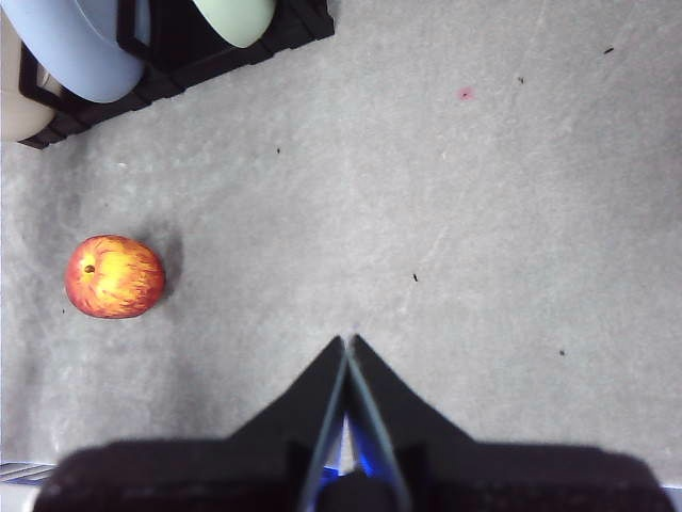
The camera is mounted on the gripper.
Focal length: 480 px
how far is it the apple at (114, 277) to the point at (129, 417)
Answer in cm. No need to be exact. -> 14 centimetres
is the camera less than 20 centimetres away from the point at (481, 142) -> no
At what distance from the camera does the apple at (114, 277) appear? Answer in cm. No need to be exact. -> 39 centimetres
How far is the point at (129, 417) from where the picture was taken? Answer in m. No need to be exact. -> 0.44 metres
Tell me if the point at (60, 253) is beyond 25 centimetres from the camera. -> yes
